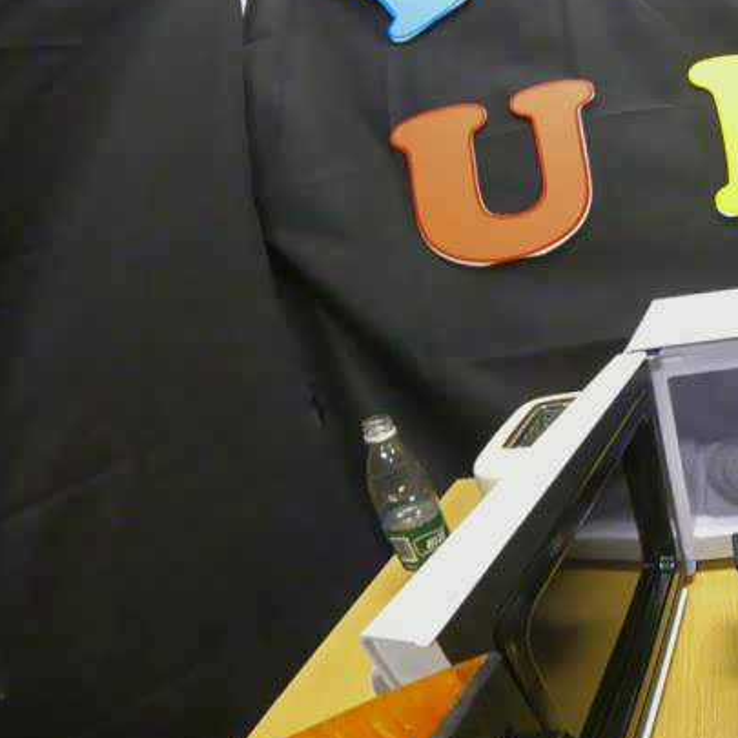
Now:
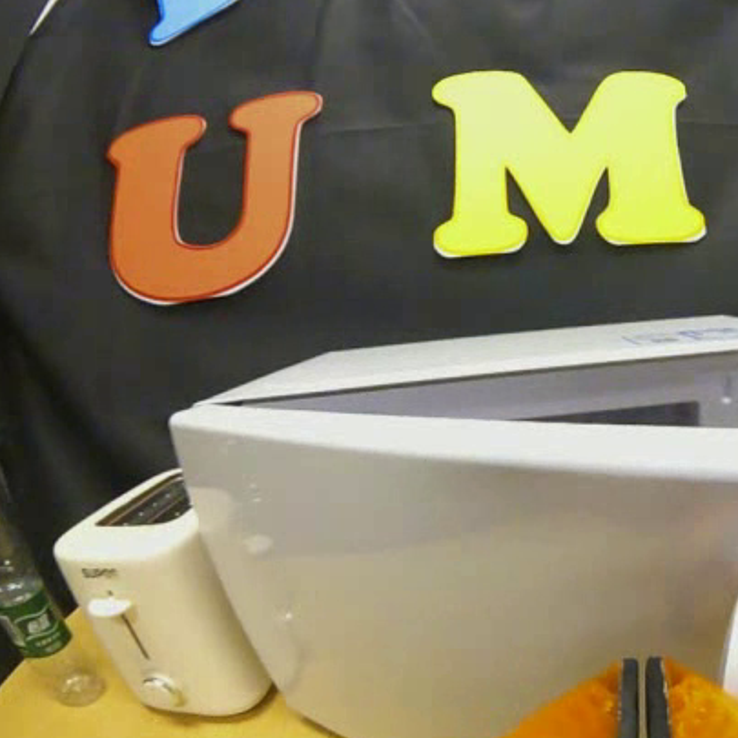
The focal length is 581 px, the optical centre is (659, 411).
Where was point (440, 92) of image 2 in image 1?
[694, 75]
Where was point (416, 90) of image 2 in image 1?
[672, 74]
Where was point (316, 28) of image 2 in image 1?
[561, 21]
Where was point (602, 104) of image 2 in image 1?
out of view
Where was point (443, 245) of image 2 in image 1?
[724, 206]
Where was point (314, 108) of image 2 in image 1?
[588, 94]
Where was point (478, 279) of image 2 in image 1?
out of view
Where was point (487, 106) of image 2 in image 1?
out of view
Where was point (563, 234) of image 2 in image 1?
out of view
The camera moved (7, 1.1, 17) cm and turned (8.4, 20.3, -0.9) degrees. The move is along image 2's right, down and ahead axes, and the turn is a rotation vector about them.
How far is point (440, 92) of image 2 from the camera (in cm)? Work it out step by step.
Same point in image 1: (694, 75)
Lens distortion: too large to triangulate
Depth by eye ≈ 59.0 cm
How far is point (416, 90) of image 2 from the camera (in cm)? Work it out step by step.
Same point in image 1: (672, 74)
Lens distortion: too large to triangulate
Depth by eye ≈ 57.8 cm
